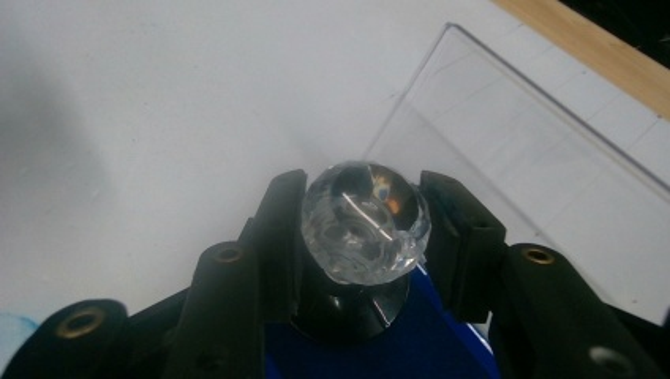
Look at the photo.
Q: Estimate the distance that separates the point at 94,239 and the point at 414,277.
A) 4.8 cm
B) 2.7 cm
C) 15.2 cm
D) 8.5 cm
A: C) 15.2 cm
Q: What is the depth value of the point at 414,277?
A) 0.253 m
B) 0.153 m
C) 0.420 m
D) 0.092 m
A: B) 0.153 m
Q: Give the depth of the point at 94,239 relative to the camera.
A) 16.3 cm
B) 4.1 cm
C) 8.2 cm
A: A) 16.3 cm
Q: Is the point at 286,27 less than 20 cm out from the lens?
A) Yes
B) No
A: B) No
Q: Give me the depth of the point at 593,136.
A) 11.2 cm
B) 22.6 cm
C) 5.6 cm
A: B) 22.6 cm
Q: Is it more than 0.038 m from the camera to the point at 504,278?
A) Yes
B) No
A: A) Yes
